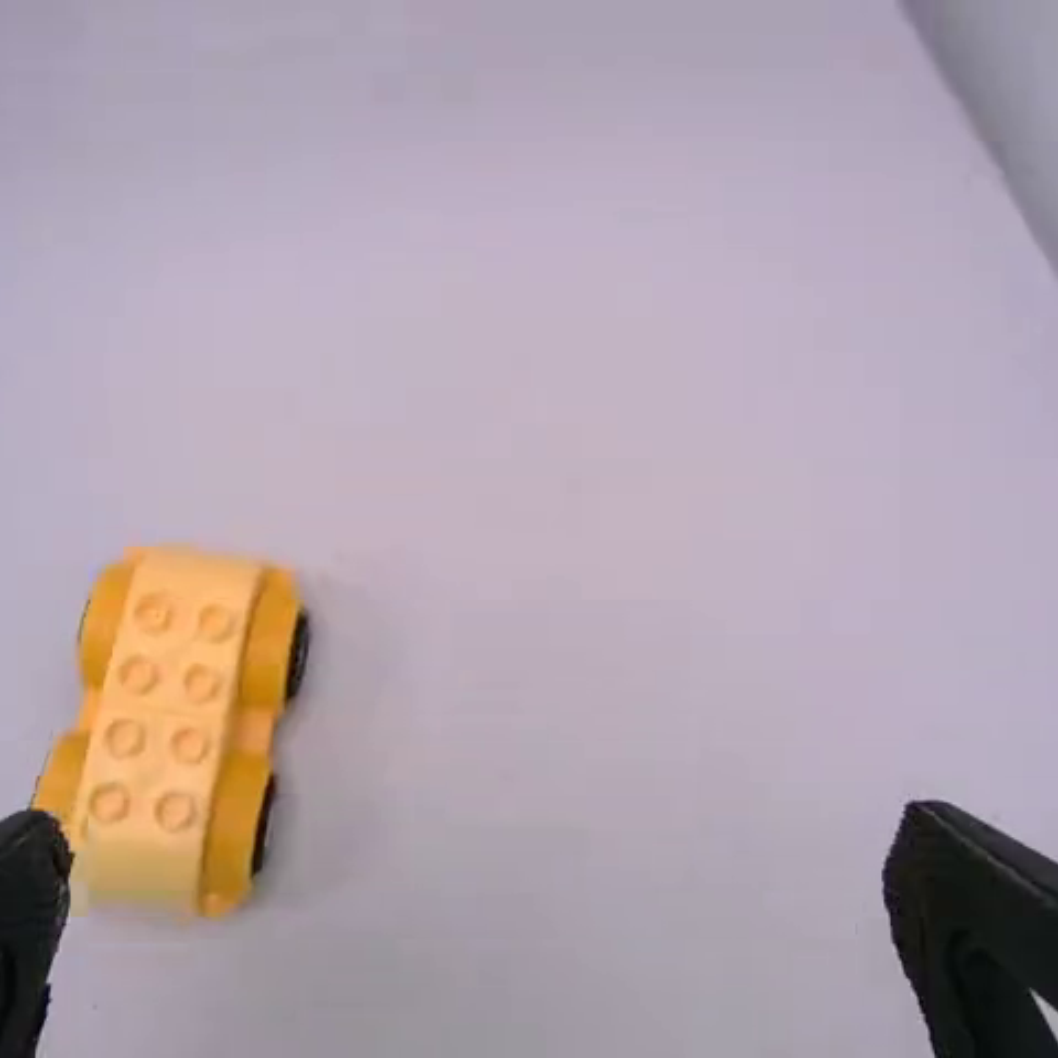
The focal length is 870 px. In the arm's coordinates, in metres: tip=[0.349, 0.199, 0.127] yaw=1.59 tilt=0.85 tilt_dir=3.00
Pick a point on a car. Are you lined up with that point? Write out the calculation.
Car: pixel (175, 735)
Spot straight below the gripper: (385, 878)
Error right in the picture ≈ -0.055 m
Error up in the picture ≈ 0.033 m
Picture right, in the arm's axes = (cos(yaw), sin(yaw)) = (cos(1.59), sin(1.59)) = (-0.019, 1.000)
Picture up, in the arm's axes = (-sin(yaw), cos(yaw)) = (-1.000, -0.019)
Move = error right × picture right + error up × picture up = -0.055 × (-0.019, 1.000) + 0.033 × (-1.000, -0.019) = (-0.032, -0.056) m
Goal = tip + move = (0.349, 0.199) + (-0.032, -0.056) = (0.317, 0.143) m
Distance to move = √((-0.032)² + (-0.056)²) = 0.064 m
Lined up (within 0.02 m)? 0.064 ≥ 0.02, so no
